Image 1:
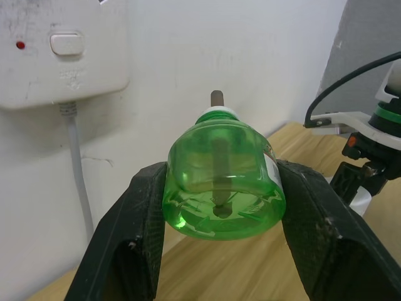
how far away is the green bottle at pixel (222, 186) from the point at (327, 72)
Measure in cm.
75.2 cm
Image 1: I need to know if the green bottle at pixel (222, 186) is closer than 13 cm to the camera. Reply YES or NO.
YES
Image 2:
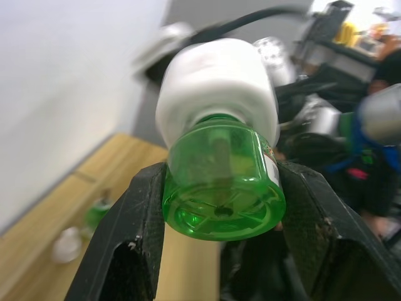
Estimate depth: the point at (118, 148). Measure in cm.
58.3 cm
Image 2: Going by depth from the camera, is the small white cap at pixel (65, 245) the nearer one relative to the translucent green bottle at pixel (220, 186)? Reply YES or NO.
NO
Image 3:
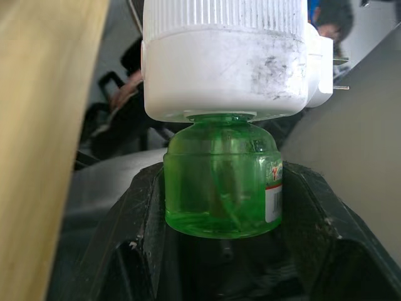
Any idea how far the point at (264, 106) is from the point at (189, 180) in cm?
3.1 cm
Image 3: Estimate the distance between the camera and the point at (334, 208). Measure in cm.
6.5 cm
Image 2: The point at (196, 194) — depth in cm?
7.6 cm
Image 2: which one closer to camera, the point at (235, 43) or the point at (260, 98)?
the point at (260, 98)
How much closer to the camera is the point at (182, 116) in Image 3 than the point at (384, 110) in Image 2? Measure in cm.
16.2 cm
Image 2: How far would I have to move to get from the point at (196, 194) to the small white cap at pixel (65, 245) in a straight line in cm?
31.5 cm
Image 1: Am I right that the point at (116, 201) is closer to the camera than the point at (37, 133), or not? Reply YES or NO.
YES
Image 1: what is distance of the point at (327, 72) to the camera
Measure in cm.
70.0 cm
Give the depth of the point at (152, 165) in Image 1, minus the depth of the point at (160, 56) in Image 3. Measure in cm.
2.8 cm
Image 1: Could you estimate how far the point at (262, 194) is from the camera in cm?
7.9 cm
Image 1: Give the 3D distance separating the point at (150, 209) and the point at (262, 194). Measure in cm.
3.5 cm
